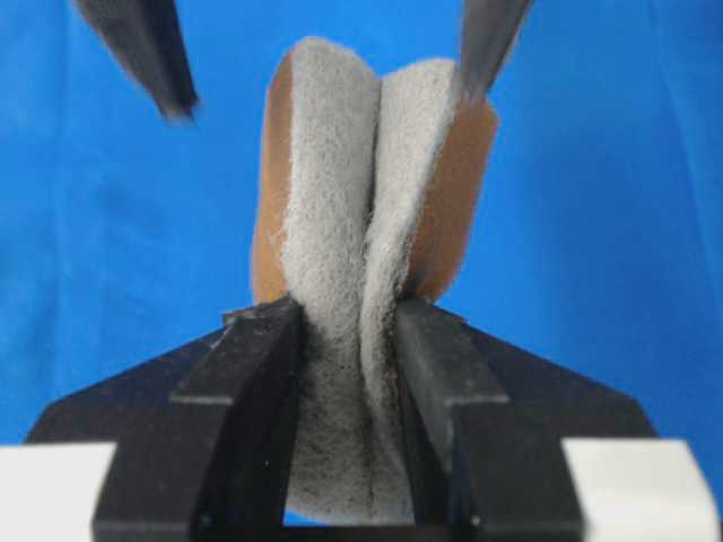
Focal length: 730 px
From the camera's viewpoint, the farther of the sponge at x=329, y=169 and the surface at x=574, y=449 is the sponge at x=329, y=169.
Of the two, the surface at x=577, y=360 and the surface at x=699, y=86, the one nearest the camera is the surface at x=577, y=360.
From the lens, the surface at x=499, y=155 is about 13.4 inches away.
The direct distance between the sponge at x=329, y=169 and the surface at x=577, y=360 works out to 7.7 inches.
